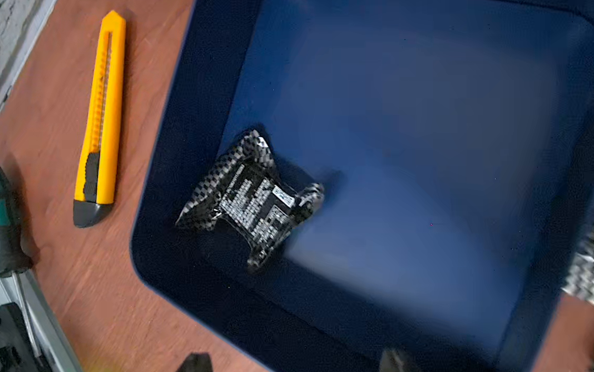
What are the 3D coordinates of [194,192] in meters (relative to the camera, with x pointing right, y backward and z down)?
(-0.061, -0.212, 0.003)

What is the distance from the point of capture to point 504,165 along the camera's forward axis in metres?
0.168

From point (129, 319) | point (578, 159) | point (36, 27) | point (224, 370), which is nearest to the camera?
point (578, 159)

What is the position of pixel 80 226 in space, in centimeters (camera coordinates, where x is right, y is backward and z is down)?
(-17.4, -28.9, 3.0)

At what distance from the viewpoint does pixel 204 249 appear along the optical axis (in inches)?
9.46

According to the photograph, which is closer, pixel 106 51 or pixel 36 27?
pixel 106 51

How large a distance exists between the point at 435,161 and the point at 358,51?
7.2 centimetres

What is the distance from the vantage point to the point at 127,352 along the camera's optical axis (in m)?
0.280

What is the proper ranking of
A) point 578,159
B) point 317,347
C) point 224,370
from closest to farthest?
point 578,159, point 317,347, point 224,370

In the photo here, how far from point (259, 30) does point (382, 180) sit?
4.79 inches

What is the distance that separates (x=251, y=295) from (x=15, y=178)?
0.295 metres

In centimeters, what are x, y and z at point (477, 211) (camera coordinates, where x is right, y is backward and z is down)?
(8.8, -17.2, 1.2)

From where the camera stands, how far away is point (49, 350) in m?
0.313

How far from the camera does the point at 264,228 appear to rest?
0.663ft

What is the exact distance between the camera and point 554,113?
0.161 metres

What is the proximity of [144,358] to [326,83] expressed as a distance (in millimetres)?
230

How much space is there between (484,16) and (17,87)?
42.1 centimetres

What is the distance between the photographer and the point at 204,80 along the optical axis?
21.4cm

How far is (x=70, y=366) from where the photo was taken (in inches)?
11.99

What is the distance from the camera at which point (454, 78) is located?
179 mm

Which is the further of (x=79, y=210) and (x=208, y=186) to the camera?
(x=79, y=210)

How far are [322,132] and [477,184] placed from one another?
3.35 inches

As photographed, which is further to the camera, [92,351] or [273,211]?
[92,351]
